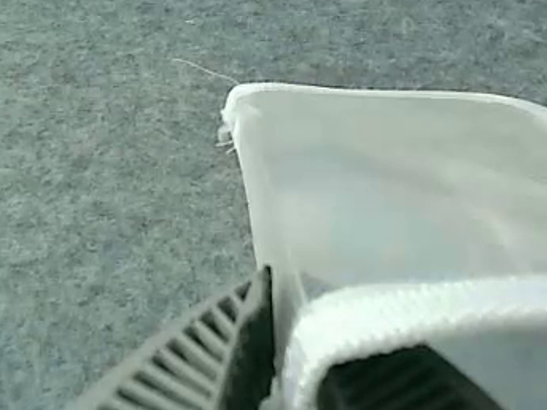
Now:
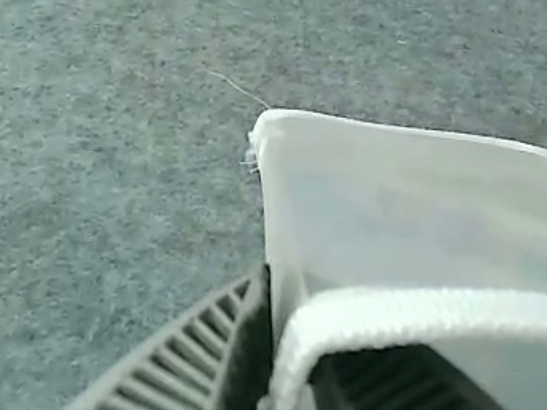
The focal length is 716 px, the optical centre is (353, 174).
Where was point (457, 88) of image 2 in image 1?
[253, 56]
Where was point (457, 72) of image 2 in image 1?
[251, 40]
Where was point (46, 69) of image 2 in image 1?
out of view
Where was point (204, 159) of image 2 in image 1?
out of view
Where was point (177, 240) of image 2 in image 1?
out of view
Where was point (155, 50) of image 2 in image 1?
out of view
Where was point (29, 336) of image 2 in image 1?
out of view
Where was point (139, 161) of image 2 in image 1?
out of view
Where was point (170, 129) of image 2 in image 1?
out of view
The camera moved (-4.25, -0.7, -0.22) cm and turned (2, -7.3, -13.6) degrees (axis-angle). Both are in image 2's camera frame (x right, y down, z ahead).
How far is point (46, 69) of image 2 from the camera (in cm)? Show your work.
In image 1: out of view, so can't triangulate
Estimated depth: about 35.0 cm
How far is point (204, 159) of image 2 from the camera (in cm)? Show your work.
In image 1: out of view, so can't triangulate
Estimated depth: about 32.1 cm
